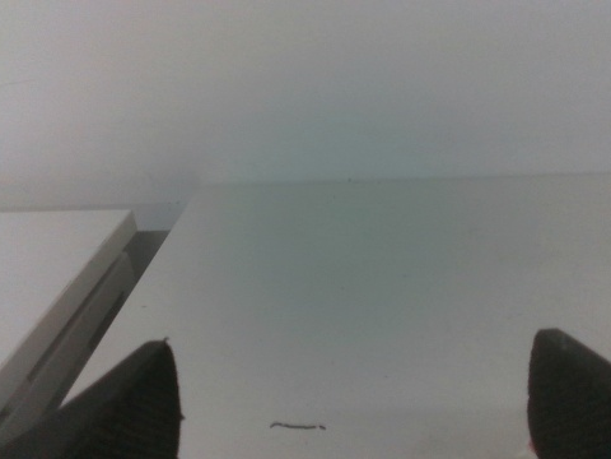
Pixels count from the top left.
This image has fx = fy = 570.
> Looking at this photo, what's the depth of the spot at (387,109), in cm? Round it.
Depth: 61 cm.
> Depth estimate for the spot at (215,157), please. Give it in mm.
666 mm from the camera.
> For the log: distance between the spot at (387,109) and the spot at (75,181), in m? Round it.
My estimate is 0.38 m.
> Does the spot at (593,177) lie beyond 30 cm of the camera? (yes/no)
Yes.
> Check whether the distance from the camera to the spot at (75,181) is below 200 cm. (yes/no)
Yes.
